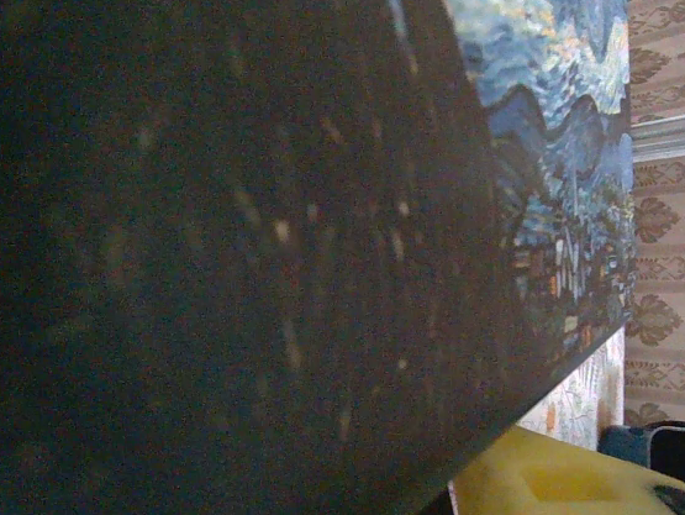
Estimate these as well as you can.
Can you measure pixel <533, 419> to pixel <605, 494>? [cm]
About 25.4 centimetres
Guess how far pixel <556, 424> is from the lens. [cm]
About 32.9 centimetres
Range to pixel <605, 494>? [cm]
About 6.1 centimetres
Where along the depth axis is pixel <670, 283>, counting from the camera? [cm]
About 61.6 centimetres
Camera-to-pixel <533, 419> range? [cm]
About 29.0 centimetres
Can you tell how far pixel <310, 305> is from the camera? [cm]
About 4.5 centimetres
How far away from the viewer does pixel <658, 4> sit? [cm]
About 48.3 centimetres
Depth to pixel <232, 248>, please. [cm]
About 4.1 centimetres
